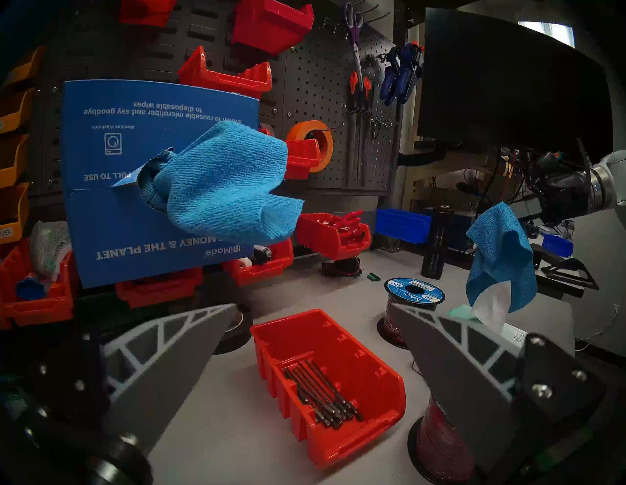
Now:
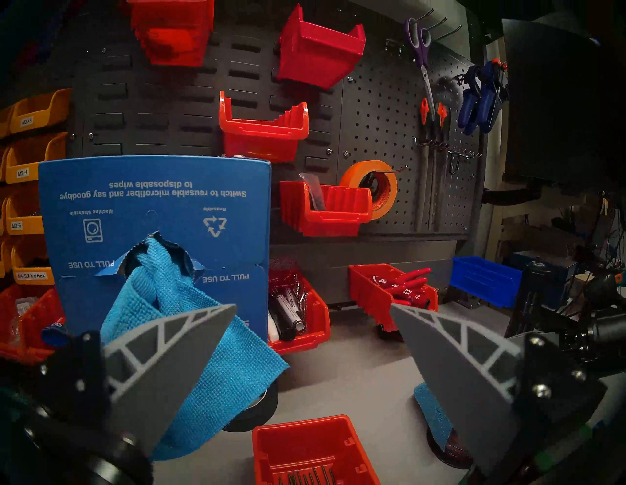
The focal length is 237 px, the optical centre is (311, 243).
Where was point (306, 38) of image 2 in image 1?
[267, 10]
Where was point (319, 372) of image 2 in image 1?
[282, 302]
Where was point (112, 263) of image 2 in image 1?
[128, 175]
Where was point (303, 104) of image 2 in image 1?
[266, 63]
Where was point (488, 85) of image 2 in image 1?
[406, 64]
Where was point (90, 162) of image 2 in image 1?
[117, 84]
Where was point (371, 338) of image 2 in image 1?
[318, 275]
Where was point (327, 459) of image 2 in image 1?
[308, 354]
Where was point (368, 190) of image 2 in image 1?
[315, 141]
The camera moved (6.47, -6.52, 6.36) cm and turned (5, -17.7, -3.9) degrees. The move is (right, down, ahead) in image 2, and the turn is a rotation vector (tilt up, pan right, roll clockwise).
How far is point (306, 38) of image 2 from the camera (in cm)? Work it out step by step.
Same point in image 1: (267, 10)
Lens distortion: too large to triangulate
Depth by eye ≈ 27.8 cm
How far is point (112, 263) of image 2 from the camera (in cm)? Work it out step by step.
Same point in image 1: (128, 175)
Lens distortion: too large to triangulate
Depth by eye ≈ 16.4 cm
